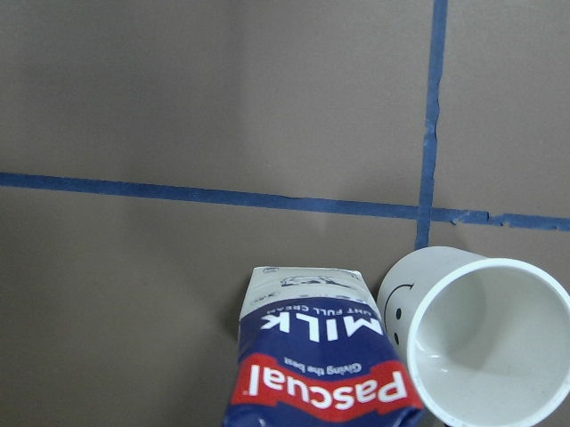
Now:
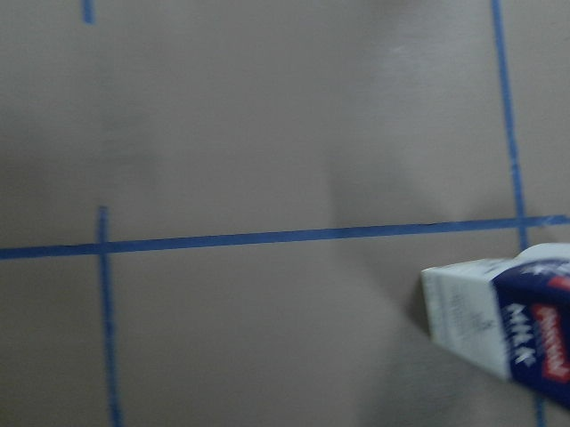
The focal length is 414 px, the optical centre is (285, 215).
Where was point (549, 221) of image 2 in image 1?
[464, 217]
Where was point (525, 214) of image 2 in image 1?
[433, 204]
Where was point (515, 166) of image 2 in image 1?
[431, 136]
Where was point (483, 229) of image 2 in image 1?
[368, 215]
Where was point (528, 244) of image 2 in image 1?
[427, 243]
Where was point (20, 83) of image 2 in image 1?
out of view
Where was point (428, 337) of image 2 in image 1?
hidden
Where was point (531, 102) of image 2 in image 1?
[472, 49]
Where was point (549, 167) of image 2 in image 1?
[481, 145]
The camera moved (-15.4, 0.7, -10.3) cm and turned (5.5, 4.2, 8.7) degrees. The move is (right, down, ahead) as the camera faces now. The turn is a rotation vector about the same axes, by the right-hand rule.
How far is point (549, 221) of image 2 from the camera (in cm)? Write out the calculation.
Same point in image 1: (464, 217)
Lens distortion: small
Without the rotation = (464, 217) rotated by (-5.5, -4.2, -8.7) degrees = (431, 232)
Parallax in x = 431 − 549 = -118 px
Pixels from centre = 431 − 285 = 146 px
Depth = (focal length × move right − pixels from centre × move ahead) / parallax = (414 × (-15.4) − 146 × (-10.3)) / (-118) = (-6375.6 − (-1503.8)) / (-118) = -4871.8 / (-118) = 41.3 cm
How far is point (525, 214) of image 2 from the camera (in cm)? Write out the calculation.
Same point in image 1: (433, 204)
Lens distortion: small
Without the rotation = (433, 204) rotated by (-5.5, -4.2, -8.7) degrees = (399, 224)
Parallax in x = 399 − 525 = -126 px
Pixels from centre = 399 − 285 = 114 px
Depth = (focal length × move right − pixels from centre × move ahead) / parallax = (414 × (-15.4) − 114 × (-10.3)) / (-126) = (-6375.6 − (-1174.2)) / (-126) = -5201.4 / (-126) = 41.3 cm
